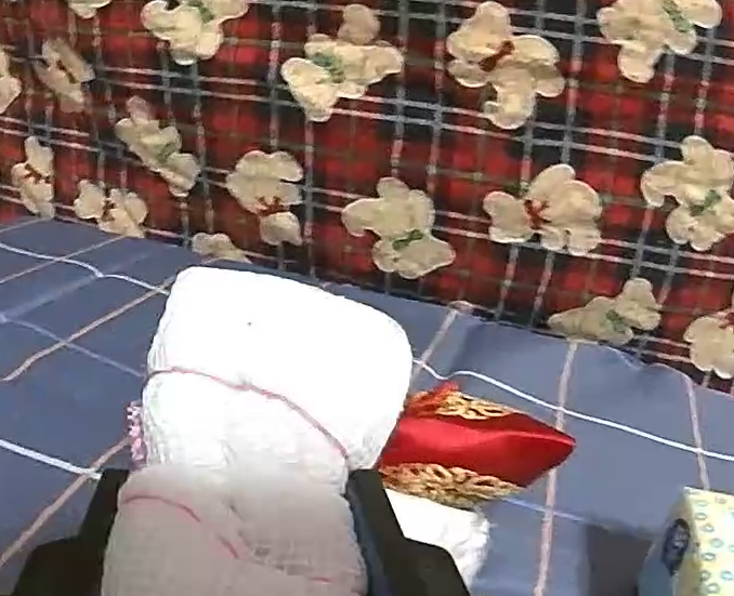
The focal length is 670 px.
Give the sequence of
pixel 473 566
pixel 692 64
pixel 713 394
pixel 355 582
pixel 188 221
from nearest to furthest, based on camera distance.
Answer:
pixel 355 582 → pixel 473 566 → pixel 692 64 → pixel 713 394 → pixel 188 221

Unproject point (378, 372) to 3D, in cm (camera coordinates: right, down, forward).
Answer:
(0.2, 1.4, 12.3)

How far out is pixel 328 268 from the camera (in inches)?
18.78

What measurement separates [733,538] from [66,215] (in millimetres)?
546

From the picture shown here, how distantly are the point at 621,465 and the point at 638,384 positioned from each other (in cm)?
9.6

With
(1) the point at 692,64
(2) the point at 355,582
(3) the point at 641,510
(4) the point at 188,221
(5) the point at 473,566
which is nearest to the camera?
(2) the point at 355,582

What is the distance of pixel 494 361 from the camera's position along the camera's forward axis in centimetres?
40.4

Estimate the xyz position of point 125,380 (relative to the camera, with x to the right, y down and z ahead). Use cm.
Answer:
(-12.0, 4.1, 31.6)

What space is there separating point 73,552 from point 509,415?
176 mm

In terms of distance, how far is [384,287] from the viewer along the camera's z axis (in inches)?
18.54

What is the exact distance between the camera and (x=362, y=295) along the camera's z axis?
46.2 centimetres

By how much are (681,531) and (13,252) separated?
0.459 meters

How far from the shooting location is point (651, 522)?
0.281 metres

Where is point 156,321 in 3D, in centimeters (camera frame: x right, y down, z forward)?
(-12.5, 1.4, 38.3)

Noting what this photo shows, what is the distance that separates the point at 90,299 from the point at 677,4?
40.8cm

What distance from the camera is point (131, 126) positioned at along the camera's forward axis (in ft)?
1.553

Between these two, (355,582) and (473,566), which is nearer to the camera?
(355,582)

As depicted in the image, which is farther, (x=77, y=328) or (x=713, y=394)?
(x=713, y=394)

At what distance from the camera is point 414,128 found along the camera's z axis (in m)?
0.411

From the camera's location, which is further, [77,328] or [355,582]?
[77,328]

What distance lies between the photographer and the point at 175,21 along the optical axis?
41.8cm

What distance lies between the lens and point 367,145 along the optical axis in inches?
16.62

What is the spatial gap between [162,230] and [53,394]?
250mm
